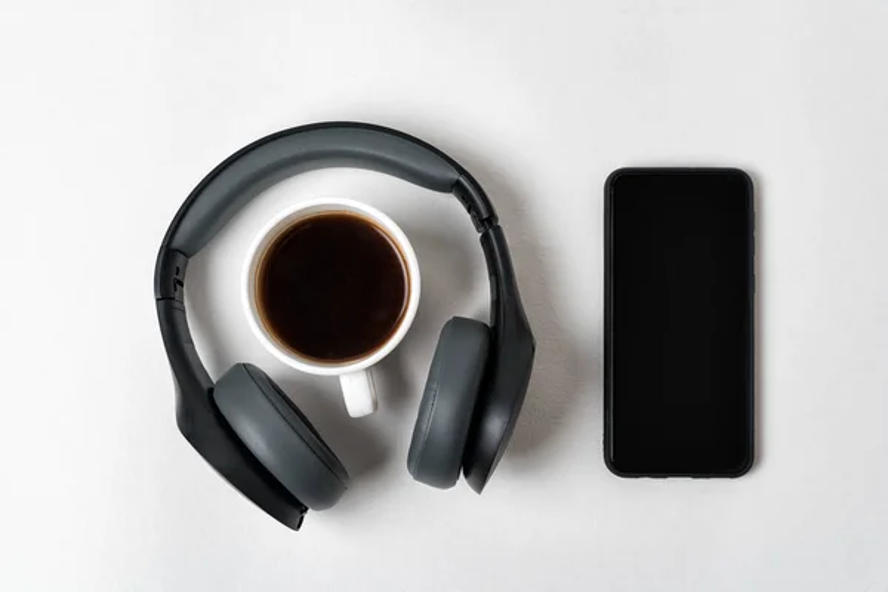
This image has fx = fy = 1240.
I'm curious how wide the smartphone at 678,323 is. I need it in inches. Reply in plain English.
Measured across, the smartphone at 678,323 comes to 2.9 inches.
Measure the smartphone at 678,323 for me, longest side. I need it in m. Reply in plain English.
The maximum extent of the smartphone at 678,323 is roughly 0.155 metres.
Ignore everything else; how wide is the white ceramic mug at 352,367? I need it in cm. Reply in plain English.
The width across the white ceramic mug at 352,367 works out to 8.1 centimetres.
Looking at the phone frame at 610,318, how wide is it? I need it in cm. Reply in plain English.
A gripper closing on the phone frame at 610,318 needs an opening of about 7.6 centimetres.
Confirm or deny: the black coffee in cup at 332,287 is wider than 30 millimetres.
Yes
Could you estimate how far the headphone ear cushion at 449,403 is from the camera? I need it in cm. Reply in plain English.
The range from the camera to the headphone ear cushion at 449,403 is 55.8 centimetres.
